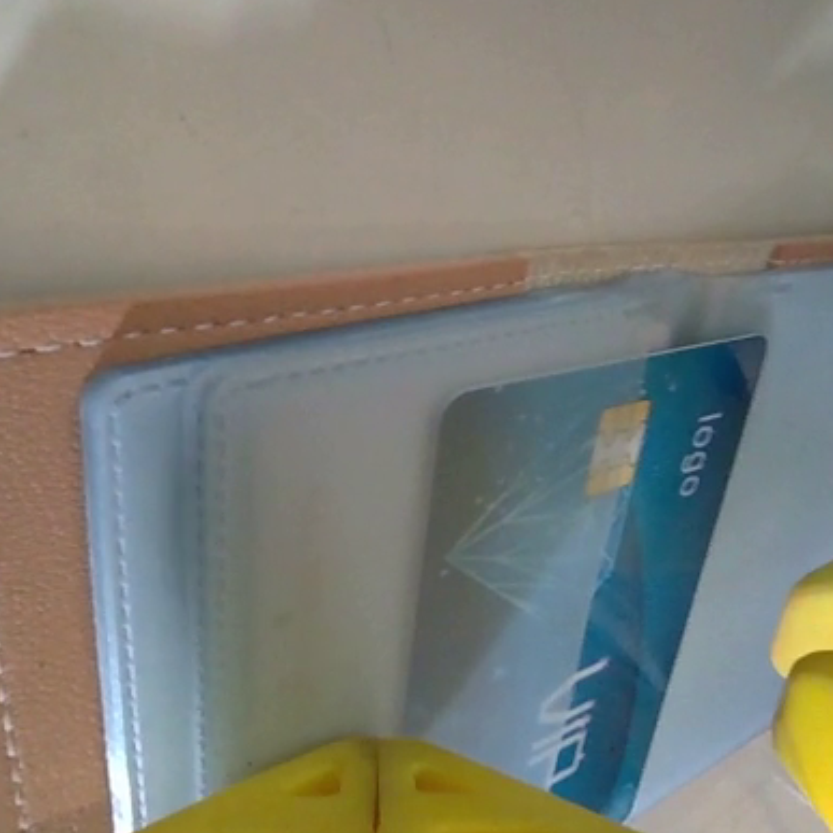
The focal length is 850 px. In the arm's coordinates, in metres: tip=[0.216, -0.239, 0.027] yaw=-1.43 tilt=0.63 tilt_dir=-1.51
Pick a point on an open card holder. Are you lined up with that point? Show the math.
Open card holder: pixel (22, 601)
Going straight down, the gripper lands at: (319, 719)
Offset right in the picture ≈ -0.029 m
Offset up in the picture ≈ 0.034 m
Picture right, in the arm's axes = (cos(yaw), sin(yaw)) = (cos(-1.43), sin(-1.43)) = (0.140, -0.990)
Picture up, in the arm's axes = (-sin(yaw), cos(yaw)) = (0.990, 0.140)
Move = offset right × picture right + offset up × picture up = -0.029 × (0.140, -0.990) + 0.034 × (0.990, 0.140) = (0.030, 0.033) m
New position = tip + move = (0.216, -0.239) + (0.030, 0.033) = (0.246, -0.206) m
Length of the move = √(0.030² + 0.033²) = 0.045 m
Lined up (within 0.02 m)? 0.045 ≥ 0.02, so no
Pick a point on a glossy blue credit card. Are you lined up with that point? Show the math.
Glossy blue credit card: pixel (590, 567)
Going straight down, the gripper lands at: (319, 719)
Offset right in the picture ≈ 0.036 m
Offset up in the picture ≈ 0.012 m
Picture right, in the arm's axes = (cos(yaw), sin(yaw)) = (cos(-1.43), sin(-1.43)) = (0.140, -0.990)
Picture up, in the arm's axes = (-sin(yaw), cos(yaw)) = (0.990, 0.140)
Move = offset right × picture right + offset up × picture up = 0.036 × (0.140, -0.990) + 0.012 × (0.990, 0.140) = (0.017, -0.034) m
New position = tip + move = (0.216, -0.239) + (0.017, -0.034) = (0.233, -0.273) m
Length of the move = √(0.017² + (-0.034)²) = 0.038 m
Lined up (within 0.02 m)? 0.038 ≥ 0.02, so no
